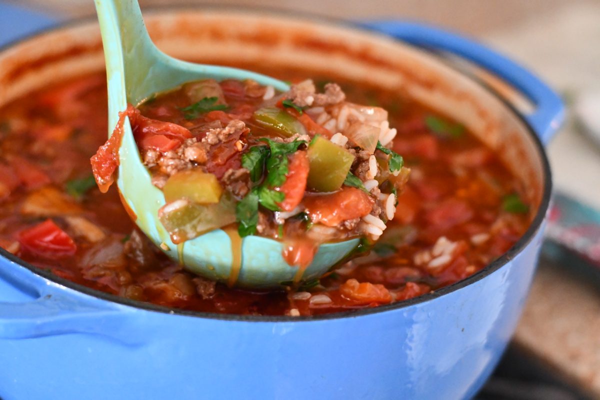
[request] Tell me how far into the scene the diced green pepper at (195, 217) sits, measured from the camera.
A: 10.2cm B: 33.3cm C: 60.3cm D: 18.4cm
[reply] B: 33.3cm
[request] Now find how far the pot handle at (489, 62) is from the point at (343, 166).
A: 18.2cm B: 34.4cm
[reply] A: 18.2cm
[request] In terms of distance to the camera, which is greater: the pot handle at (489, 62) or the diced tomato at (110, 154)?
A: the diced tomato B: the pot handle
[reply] B: the pot handle
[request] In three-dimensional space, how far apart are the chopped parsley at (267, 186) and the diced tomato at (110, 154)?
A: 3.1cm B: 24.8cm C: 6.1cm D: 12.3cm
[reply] C: 6.1cm
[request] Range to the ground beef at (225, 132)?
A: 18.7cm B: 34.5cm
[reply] B: 34.5cm
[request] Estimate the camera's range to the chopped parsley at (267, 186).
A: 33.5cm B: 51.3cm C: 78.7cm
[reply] A: 33.5cm
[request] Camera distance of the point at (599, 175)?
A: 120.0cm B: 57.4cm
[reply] B: 57.4cm
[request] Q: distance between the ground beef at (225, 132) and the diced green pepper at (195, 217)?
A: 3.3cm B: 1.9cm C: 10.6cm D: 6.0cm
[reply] A: 3.3cm
